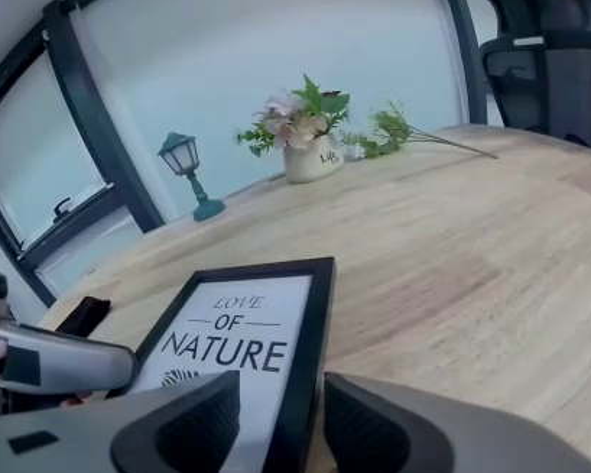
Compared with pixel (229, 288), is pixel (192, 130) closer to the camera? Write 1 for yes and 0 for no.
0
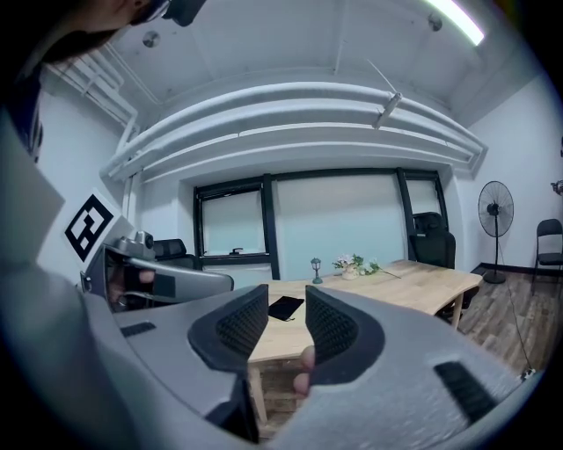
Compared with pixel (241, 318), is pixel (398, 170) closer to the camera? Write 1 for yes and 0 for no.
0
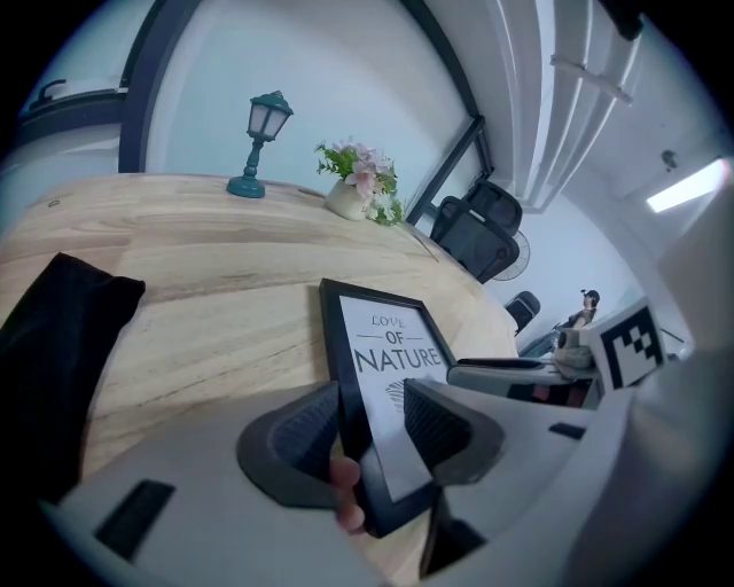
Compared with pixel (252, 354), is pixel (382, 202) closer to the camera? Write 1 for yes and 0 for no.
0
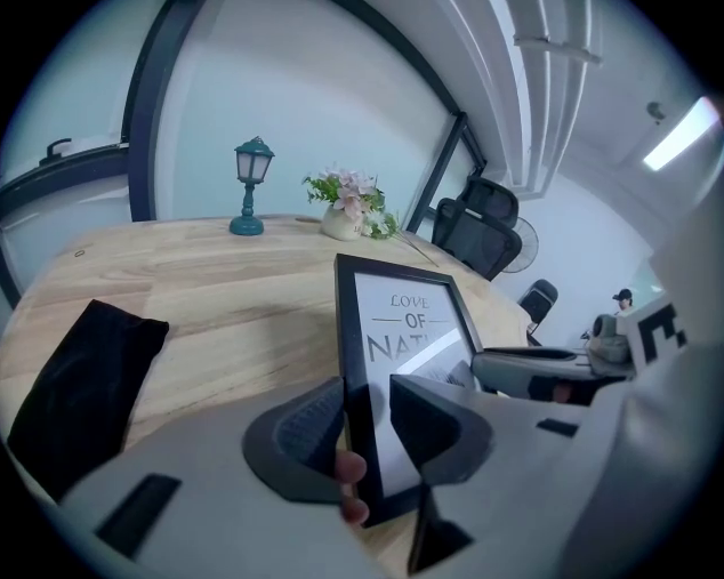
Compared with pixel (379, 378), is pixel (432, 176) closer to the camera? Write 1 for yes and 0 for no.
0
